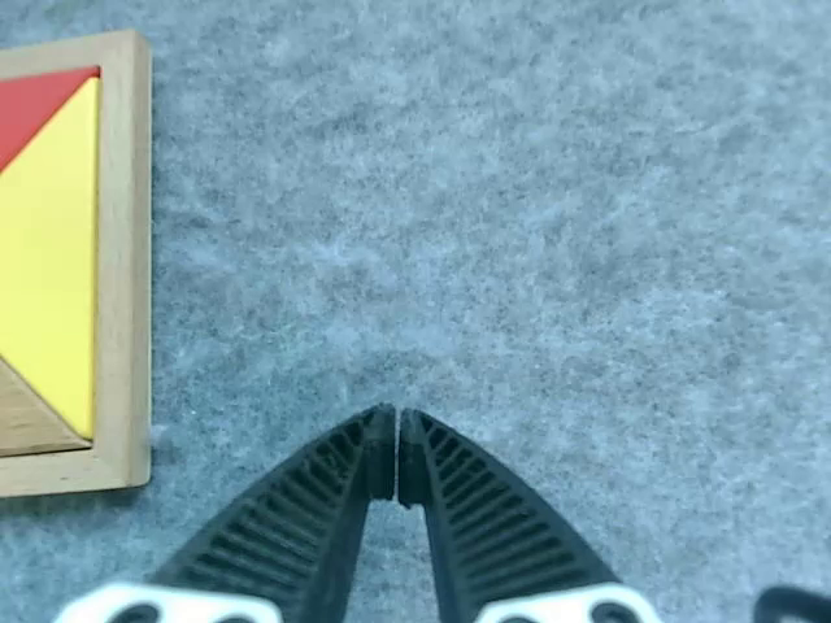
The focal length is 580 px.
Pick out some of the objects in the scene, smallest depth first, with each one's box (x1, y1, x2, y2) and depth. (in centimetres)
- wooden triangle block: [0, 358, 91, 457]; 13.7 cm
- yellow triangle block: [0, 78, 99, 439]; 14.7 cm
- wooden puzzle tray: [0, 31, 151, 496]; 15.0 cm
- red triangle block: [0, 67, 100, 173]; 15.2 cm

